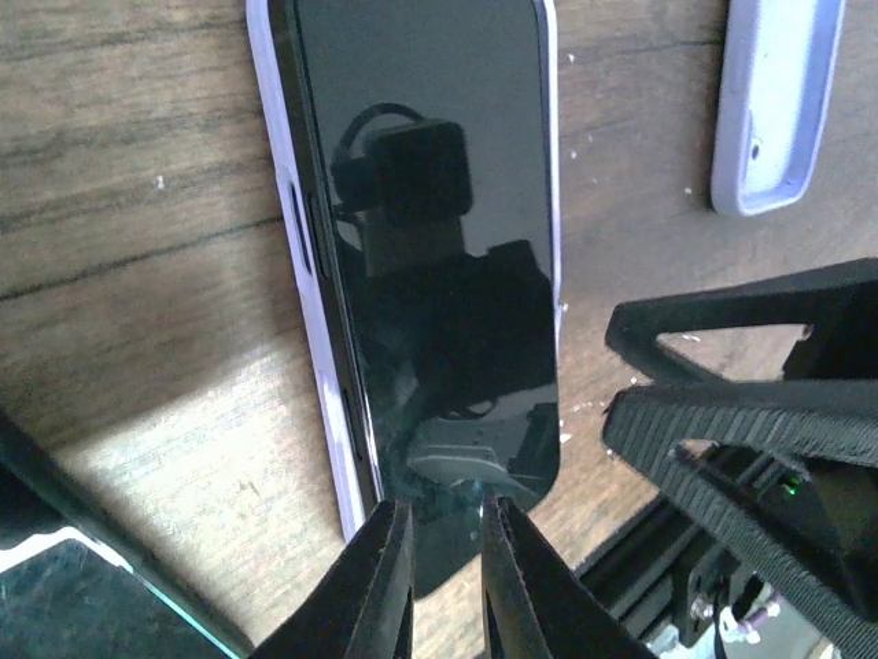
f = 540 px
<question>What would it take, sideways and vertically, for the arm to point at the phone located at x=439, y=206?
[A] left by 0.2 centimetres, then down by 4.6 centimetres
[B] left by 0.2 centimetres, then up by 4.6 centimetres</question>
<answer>B</answer>
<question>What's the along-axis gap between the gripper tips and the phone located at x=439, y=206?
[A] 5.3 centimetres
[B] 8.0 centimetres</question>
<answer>A</answer>
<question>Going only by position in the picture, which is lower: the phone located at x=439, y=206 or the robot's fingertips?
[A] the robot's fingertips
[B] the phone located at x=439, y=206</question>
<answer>A</answer>
